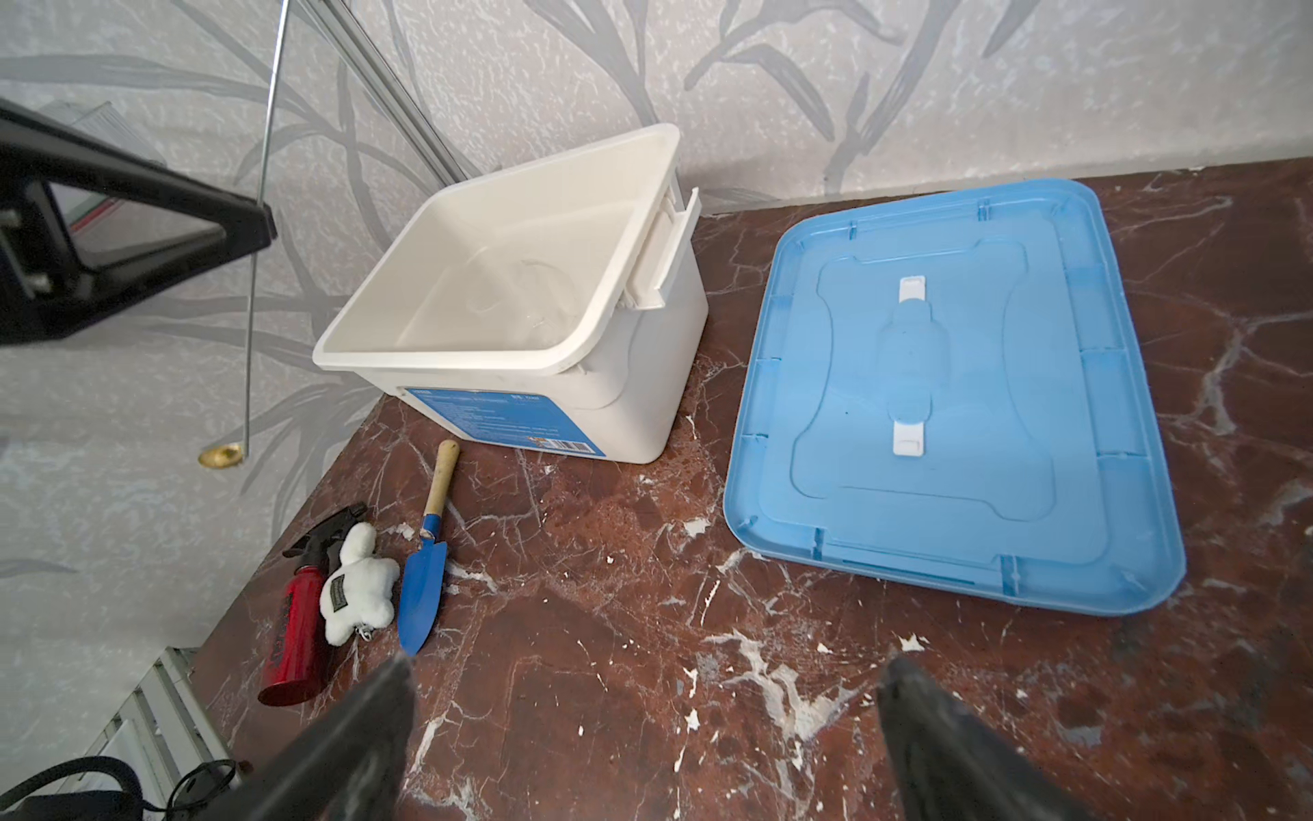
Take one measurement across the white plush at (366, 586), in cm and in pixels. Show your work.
True size: about 5.9 cm
Edges: (327, 580), (391, 590)
Size in pixels = sqrt((391 - 327)^2 + (590 - 580)^2) = 65 px
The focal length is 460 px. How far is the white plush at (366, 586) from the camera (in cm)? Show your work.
Distance = focal length * true size / size in pixels = 460 * 5.9 / 65 = 41.8 cm
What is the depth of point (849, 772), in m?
0.258
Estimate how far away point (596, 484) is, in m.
0.436
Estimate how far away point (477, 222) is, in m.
0.524
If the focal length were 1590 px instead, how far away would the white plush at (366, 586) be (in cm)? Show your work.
Distance = focal length * true size / size in pixels = 1590 * 5.9 / 65 = 144.3 cm
